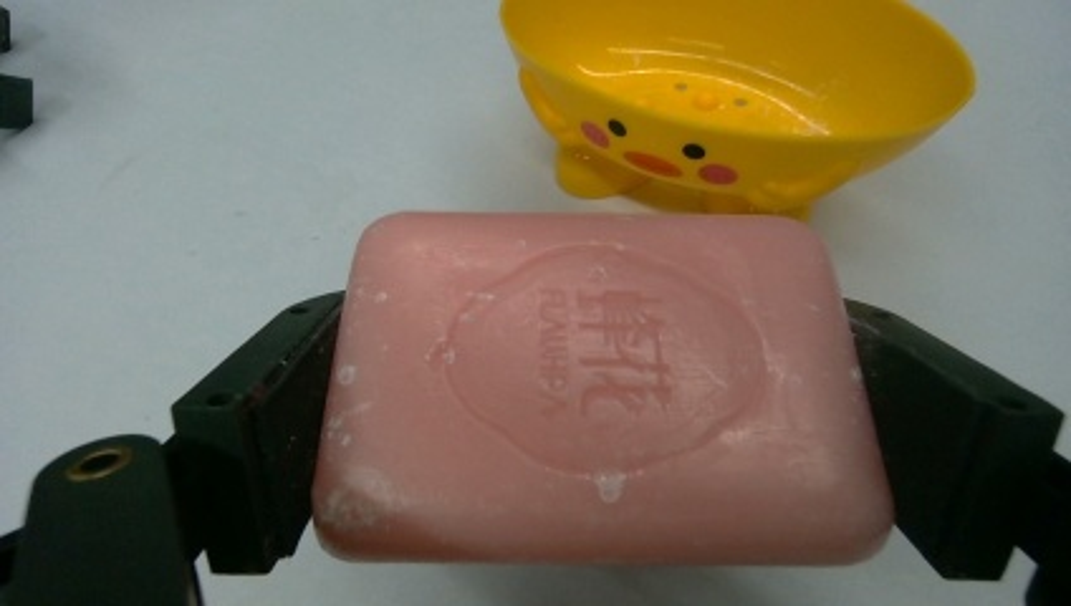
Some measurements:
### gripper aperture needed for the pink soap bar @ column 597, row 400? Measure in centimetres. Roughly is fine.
About 5 centimetres across.

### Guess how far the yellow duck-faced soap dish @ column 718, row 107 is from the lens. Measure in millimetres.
Looks like 178 millimetres.

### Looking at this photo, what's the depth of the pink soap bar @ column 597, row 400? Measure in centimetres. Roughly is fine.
Close to 7 centimetres.

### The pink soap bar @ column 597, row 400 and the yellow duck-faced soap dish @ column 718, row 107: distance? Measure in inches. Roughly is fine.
About 6 inches, straight-line.

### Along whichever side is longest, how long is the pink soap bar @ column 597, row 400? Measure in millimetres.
It's 72 millimetres long.

